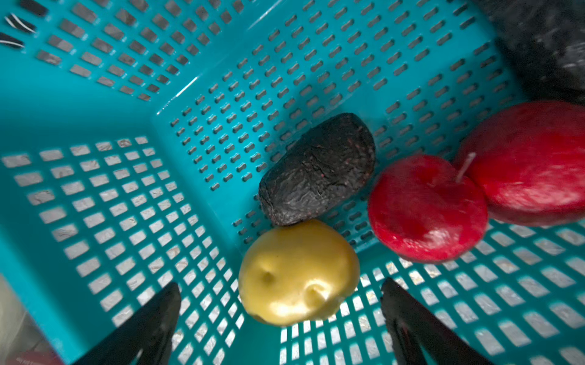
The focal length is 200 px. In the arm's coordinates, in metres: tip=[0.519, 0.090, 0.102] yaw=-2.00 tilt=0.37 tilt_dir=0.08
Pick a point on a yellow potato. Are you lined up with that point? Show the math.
Yellow potato: pixel (299, 270)
Where the gripper would land: (291, 253)
Gap right in the picture ~ 0.006 m
Gap up in the picture ~ -0.008 m
Picture right, in the arm's axes = (cos(yaw), sin(yaw)) = (cos(-2.00), sin(-2.00)) = (-0.416, -0.909)
Picture up, in the arm's axes = (-sin(yaw), cos(yaw)) = (0.909, -0.416)
Move = gap right * picture right + gap up * picture up = 0.006 * (-0.416, -0.909) + (-0.008) * (0.909, -0.416) = (-0.010, -0.002) m
Target = tip + move = (0.519, 0.090) + (-0.010, -0.002) = (0.509, 0.088) m
Distance to move = sqrt((-0.010)**2 + (-0.002)**2) = 0.010 m
Lined up (within 0.02 m)? 0.010 < 0.02, so yes
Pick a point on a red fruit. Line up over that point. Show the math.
Red fruit: pixel (427, 212)
Where the gripper would land: (291, 253)
Gap right in the picture ~ 0.073 m
Gap up in the picture ~ 0.031 m
Picture right, in the arm's axes = (cos(yaw), sin(yaw)) = (cos(-2.00), sin(-2.00)) = (-0.416, -0.909)
Picture up, in the arm's axes = (-sin(yaw), cos(yaw)) = (0.909, -0.416)
Move = gap right * picture right + gap up * picture up = 0.073 * (-0.416, -0.909) + 0.031 * (0.909, -0.416) = (-0.002, -0.079) m
Target = tip + move = (0.519, 0.090) + (-0.002, -0.079) = (0.517, 0.011) m
Distance to move = sqrt((-0.002)**2 + (-0.079)**2) = 0.079 m
Lined up already (within 0.02 m)? 0.079 >= 0.02, so no
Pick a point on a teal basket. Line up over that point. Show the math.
Teal basket: pixel (157, 99)
Where the gripper would land: (291, 253)
Gap right in the picture ~ -0.112 m
Gap up in the picture ~ 0.099 m
Picture right, in the arm's axes = (cos(yaw), sin(yaw)) = (cos(-2.00), sin(-2.00)) = (-0.416, -0.909)
Picture up, in the arm's axes = (-sin(yaw), cos(yaw)) = (0.909, -0.416)
Move = gap right * picture right + gap up * picture up = -0.112 * (-0.416, -0.909) + 0.099 * (0.909, -0.416) = (0.137, 0.061) m
Target = tip + move = (0.519, 0.090) + (0.137, 0.061) = (0.656, 0.151) m
Distance to move = sqrt(0.137**2 + 0.061**2) = 0.150 m
Lined up already (within 0.02 m)? 0.150 >= 0.02, so no
